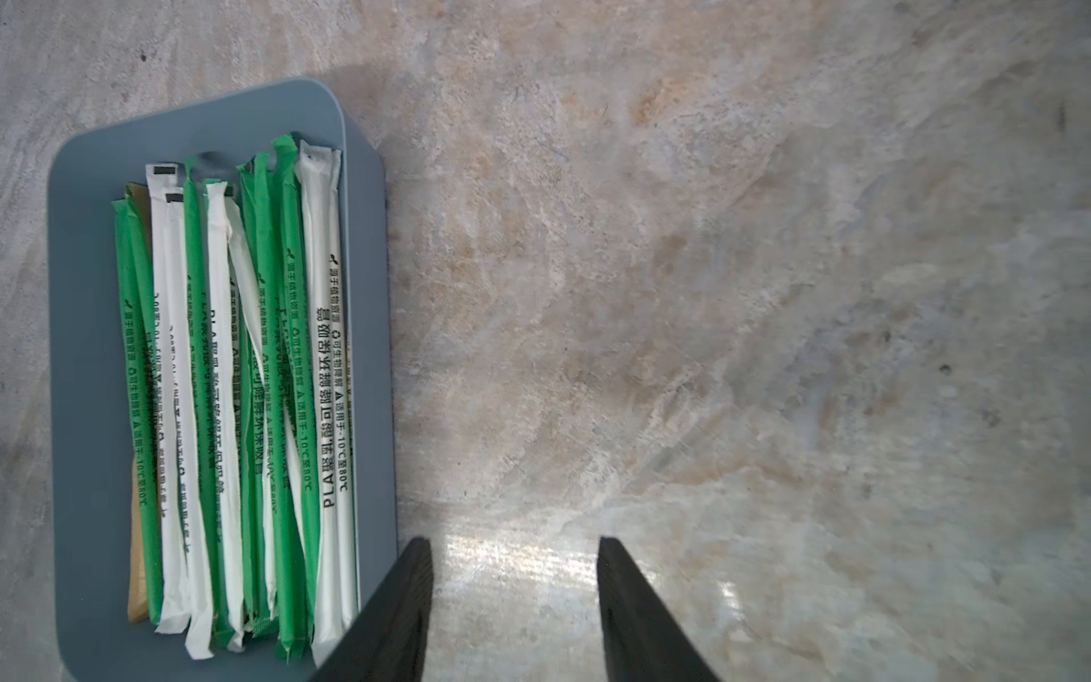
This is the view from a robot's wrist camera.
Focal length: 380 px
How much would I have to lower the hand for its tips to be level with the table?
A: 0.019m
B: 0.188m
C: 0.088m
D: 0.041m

C

